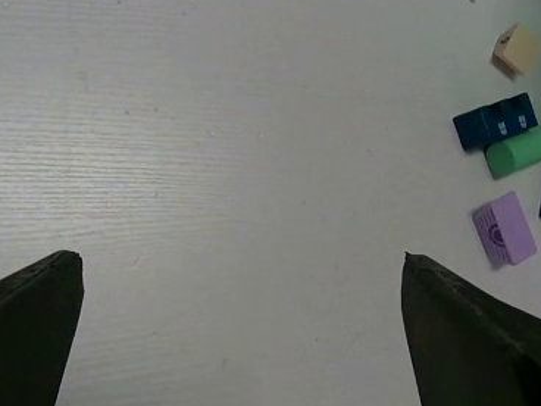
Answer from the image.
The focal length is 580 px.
Would the lilac block at 500,221 be in the half of this photo touching the neighbouring image if the neighbour went on the right?
yes
Is the lilac block at 500,221 in the direction the gripper goes when it moves left in the camera image?
no
